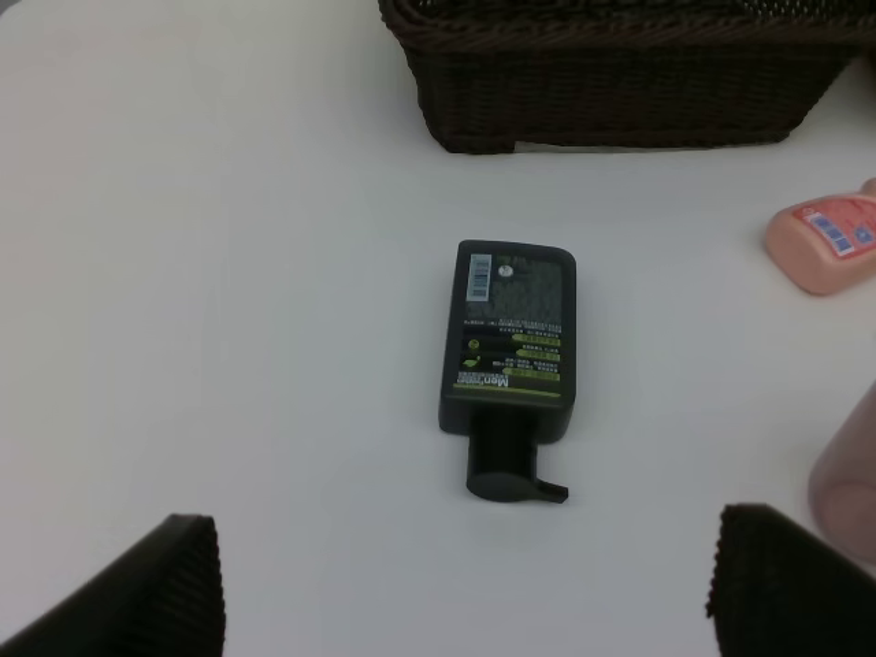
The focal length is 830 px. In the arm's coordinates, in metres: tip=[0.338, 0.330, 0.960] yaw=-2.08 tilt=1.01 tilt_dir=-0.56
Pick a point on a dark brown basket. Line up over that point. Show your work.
Dark brown basket: pixel (616, 82)
Going straight down, the gripper lands: below the image
Gap right in the image ~ 0.109 m
Gap up in the image ~ 0.339 m
Image right, in the arm's axes = (cos(yaw), sin(yaw)) = (cos(-2.08), sin(-2.08)) = (-0.487, -0.873)
Image up, in the arm's axes = (-sin(yaw), cos(yaw)) = (0.873, -0.487)
Move = gap right * image right + gap up * image up = 0.109 * (-0.487, -0.873) + 0.339 * (0.873, -0.487) = (0.243, -0.260) m
New position = tip + move = (0.338, 0.330) + (0.243, -0.260) = (0.581, 0.070) m
Length of the move = sqrt(0.243**2 + (-0.260)**2) = 0.356 m
Lined up already (within 0.02 m)? 0.356 >= 0.02, so no
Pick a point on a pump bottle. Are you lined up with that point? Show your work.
Pump bottle: pixel (509, 344)
Going straight down, the gripper lands: below the image
Gap right in the image ~ 0.045 m
Gap up in the image ~ 0.178 m
Image right, in the arm's axes = (cos(yaw), sin(yaw)) = (cos(-2.08), sin(-2.08)) = (-0.487, -0.873)
Image up, in the arm's axes = (-sin(yaw), cos(yaw)) = (0.873, -0.487)
Move = gap right * image right + gap up * image up = 0.045 * (-0.487, -0.873) + 0.178 * (0.873, -0.487) = (0.133, -0.126) m
New position = tip + move = (0.338, 0.330) + (0.133, -0.126) = (0.471, 0.204) m
Length of the move = sqrt(0.133**2 + (-0.126)**2) = 0.183 m
Lined up (within 0.02 m)? 0.183 >= 0.02, so no
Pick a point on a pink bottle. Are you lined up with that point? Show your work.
Pink bottle: pixel (828, 245)
Going straight down, the gripper lands: below the image
Gap right in the image ~ 0.218 m
Gap up in the image ~ 0.244 m
Image right, in the arm's axes = (cos(yaw), sin(yaw)) = (cos(-2.08), sin(-2.08)) = (-0.487, -0.873)
Image up, in the arm's axes = (-sin(yaw), cos(yaw)) = (0.873, -0.487)
Move = gap right * image right + gap up * image up = 0.218 * (-0.487, -0.873) + 0.244 * (0.873, -0.487) = (0.107, -0.309) m
New position = tip + move = (0.338, 0.330) + (0.107, -0.309) = (0.445, 0.021) m
Length of the move = sqrt(0.107**2 + (-0.309)**2) = 0.327 m
Lined up (within 0.02 m)? 0.327 >= 0.02, so no
